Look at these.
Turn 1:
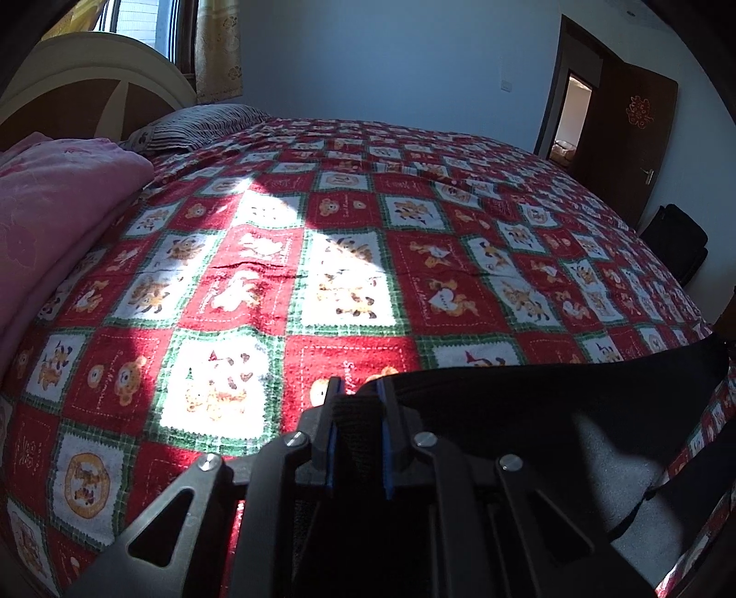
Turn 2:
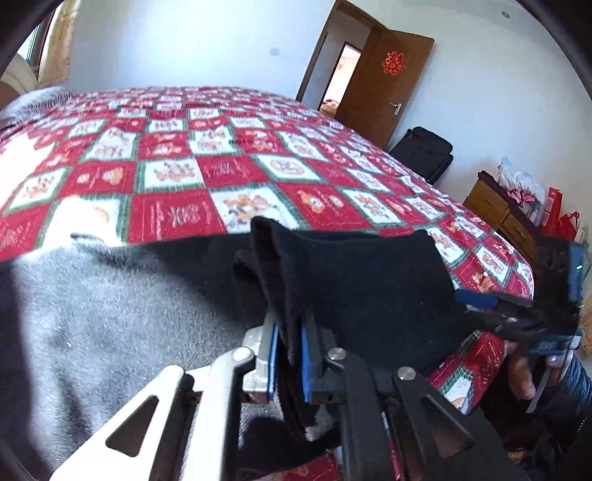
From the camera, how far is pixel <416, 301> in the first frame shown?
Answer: I'd estimate 22.7 centimeters.
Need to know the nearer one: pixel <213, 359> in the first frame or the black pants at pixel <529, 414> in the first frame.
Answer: The black pants at pixel <529, 414> in the first frame is the nearer one.
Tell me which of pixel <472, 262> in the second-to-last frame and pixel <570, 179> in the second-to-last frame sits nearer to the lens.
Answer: Pretty sure it's pixel <472, 262> in the second-to-last frame.
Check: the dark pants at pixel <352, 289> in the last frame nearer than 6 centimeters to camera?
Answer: no
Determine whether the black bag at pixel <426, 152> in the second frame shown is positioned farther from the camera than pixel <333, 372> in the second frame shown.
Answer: yes
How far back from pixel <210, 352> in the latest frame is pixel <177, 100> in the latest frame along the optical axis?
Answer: 41.2 centimeters, approximately.
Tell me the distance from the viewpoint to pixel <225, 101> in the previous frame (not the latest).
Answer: Approximately 97.6 centimeters.
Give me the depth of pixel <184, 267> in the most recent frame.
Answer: Looks like 12.2 centimeters.
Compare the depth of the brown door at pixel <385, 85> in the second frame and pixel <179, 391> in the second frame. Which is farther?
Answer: The brown door at pixel <385, 85> in the second frame is farther.
